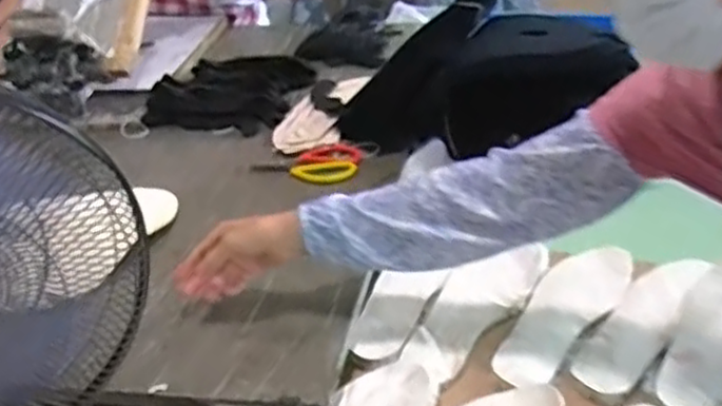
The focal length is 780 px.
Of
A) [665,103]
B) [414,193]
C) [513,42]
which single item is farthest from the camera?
[513,42]

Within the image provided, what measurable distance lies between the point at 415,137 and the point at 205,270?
45.8 centimetres

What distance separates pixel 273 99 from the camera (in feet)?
4.70

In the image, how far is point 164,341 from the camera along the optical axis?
2.910 ft

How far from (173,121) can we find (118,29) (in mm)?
267

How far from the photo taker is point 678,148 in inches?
27.52

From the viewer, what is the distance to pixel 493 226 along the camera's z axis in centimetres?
82.1

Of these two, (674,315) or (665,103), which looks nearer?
(665,103)

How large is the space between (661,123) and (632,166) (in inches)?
2.25

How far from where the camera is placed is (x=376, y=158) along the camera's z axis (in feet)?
3.98

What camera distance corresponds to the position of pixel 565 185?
76.7cm

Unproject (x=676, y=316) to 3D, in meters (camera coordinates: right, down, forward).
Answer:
(0.358, 0.129, 0.877)

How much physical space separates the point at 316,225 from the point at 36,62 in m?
0.87

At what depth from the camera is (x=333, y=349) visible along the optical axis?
0.83 meters

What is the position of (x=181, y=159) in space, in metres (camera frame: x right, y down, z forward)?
(-0.302, -0.073, 1.329)

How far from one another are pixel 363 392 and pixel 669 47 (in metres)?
0.47

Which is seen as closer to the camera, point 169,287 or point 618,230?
point 169,287

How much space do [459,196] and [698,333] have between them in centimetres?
31.1

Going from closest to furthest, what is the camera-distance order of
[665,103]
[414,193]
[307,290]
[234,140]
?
[665,103]
[414,193]
[307,290]
[234,140]

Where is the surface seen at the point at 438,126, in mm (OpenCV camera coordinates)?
(124, -122, 1240)

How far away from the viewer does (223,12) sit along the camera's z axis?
73.27 inches

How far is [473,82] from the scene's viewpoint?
1237mm

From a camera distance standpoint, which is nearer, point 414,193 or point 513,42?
point 414,193
